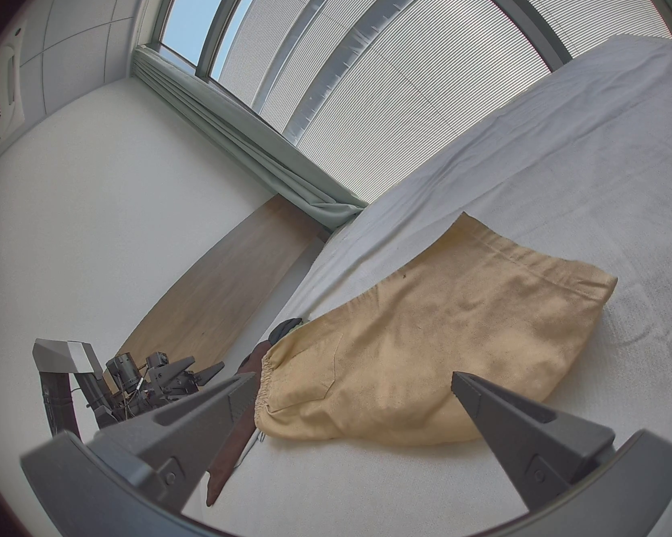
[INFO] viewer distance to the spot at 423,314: 23 cm
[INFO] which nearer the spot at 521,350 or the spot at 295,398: the spot at 521,350
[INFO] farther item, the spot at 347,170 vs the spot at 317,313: the spot at 347,170
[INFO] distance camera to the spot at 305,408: 26 cm
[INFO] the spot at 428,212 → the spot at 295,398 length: 45 cm
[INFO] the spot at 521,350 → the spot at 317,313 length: 50 cm
